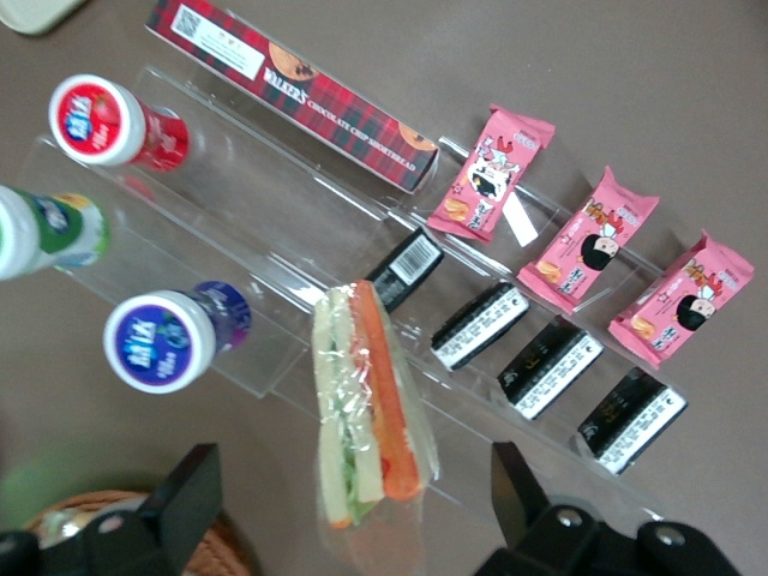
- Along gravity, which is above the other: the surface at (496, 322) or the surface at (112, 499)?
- The surface at (496, 322).
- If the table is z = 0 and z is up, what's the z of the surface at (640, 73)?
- 0.0 cm.
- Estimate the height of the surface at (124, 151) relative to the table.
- 16.8 cm.
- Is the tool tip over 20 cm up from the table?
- Yes.
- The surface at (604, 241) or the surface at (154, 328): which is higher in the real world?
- The surface at (154, 328).
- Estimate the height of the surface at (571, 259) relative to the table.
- 6.9 cm.
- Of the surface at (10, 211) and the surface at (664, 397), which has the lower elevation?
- The surface at (664, 397).
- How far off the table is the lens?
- 46.6 cm.
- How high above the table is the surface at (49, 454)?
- 0.0 cm.
